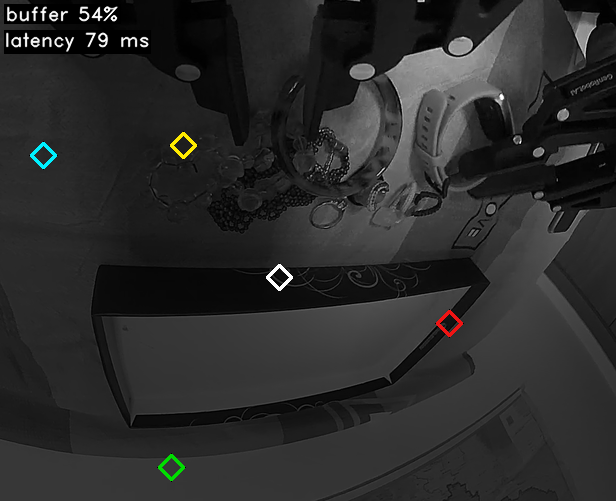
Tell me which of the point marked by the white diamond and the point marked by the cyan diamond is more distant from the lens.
the point marked by the white diamond
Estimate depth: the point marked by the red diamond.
29.8 cm
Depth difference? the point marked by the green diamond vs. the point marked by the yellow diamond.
16.8 cm
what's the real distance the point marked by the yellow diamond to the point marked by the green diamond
35.6 cm
